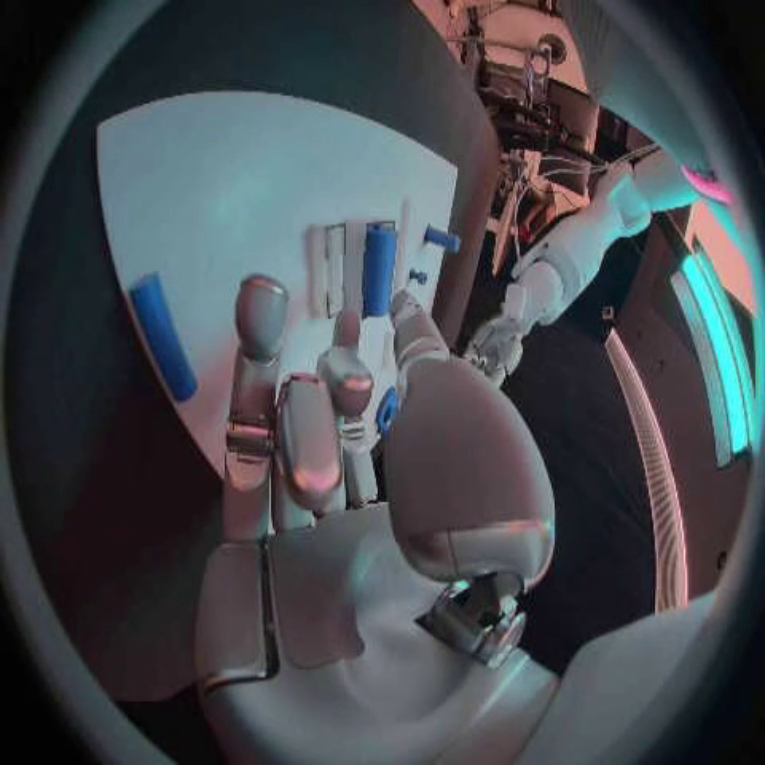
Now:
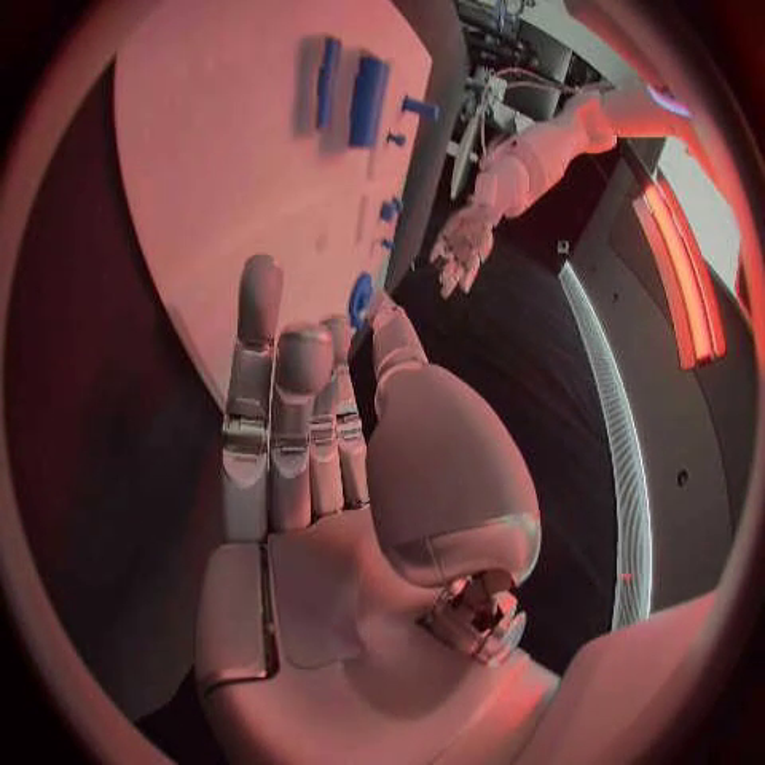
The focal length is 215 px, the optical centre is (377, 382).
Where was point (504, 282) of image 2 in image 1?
[547, 359]
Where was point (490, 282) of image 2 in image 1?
[532, 361]
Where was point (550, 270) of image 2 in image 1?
[595, 338]
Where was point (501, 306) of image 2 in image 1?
[543, 386]
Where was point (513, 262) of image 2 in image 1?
[557, 334]
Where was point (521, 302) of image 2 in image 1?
[565, 378]
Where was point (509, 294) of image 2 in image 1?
[551, 371]
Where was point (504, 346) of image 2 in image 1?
[544, 430]
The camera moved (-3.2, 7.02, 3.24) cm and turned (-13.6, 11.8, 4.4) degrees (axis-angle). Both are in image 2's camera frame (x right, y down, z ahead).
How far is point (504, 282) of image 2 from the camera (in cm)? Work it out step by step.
Match in image 1: (547, 359)
Lens distortion: too large to triangulate
Depth by eye ≈ 157.7 cm
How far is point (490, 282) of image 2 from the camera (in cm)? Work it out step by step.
Match in image 1: (532, 361)
Lens distortion: too large to triangulate
Depth by eye ≈ 150.3 cm
